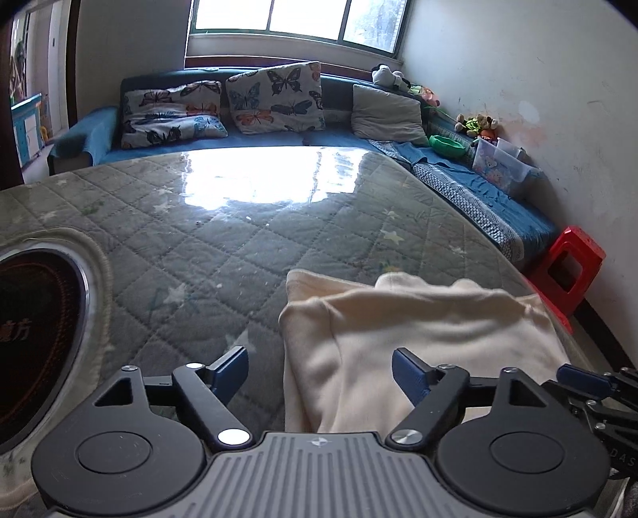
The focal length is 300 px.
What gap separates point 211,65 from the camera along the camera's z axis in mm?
1637

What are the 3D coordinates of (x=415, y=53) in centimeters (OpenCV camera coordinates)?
(92.5, -224.0, 217.9)

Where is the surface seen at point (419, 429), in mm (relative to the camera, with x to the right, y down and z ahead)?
(24, 37, 64)

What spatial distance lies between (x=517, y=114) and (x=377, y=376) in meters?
2.259

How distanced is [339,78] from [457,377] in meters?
2.234

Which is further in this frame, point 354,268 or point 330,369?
point 354,268

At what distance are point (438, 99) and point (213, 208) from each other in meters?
2.639

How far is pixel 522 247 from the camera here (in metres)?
1.172

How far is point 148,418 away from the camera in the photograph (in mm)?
61

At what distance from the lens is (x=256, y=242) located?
285mm

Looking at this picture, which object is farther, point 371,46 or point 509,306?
point 371,46

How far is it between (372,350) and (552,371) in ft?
0.572

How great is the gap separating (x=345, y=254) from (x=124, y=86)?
1.915 metres

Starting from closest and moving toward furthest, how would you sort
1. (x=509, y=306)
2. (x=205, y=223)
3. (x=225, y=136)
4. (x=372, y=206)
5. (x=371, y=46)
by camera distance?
(x=509, y=306)
(x=205, y=223)
(x=372, y=206)
(x=225, y=136)
(x=371, y=46)

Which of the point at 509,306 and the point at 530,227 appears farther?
the point at 530,227

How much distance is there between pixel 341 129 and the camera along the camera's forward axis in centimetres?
187.9

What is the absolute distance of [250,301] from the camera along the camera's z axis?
229mm

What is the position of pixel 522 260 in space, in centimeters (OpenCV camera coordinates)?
(102.3, -10.1, 125.6)

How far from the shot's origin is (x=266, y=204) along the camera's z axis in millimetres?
340

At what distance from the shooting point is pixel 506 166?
4.879ft

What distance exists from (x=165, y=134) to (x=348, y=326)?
5.006ft

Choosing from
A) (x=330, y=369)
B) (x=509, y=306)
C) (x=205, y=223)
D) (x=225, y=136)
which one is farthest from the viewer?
(x=225, y=136)

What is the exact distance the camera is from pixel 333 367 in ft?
0.555
